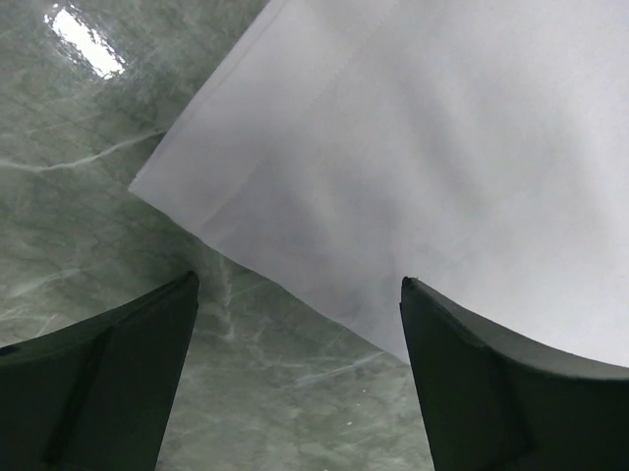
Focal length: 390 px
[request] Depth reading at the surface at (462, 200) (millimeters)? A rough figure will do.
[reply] approximately 156 millimetres
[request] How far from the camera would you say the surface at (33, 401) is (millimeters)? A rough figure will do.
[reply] approximately 64 millimetres
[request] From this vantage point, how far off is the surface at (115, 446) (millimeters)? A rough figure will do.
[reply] approximately 90 millimetres
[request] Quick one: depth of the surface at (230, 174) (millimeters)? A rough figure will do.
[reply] approximately 134 millimetres
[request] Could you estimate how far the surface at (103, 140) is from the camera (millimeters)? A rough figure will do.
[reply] approximately 121 millimetres
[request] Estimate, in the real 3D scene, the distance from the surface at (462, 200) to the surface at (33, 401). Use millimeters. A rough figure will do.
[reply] approximately 148 millimetres
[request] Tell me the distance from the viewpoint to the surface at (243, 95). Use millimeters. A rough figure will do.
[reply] approximately 123 millimetres
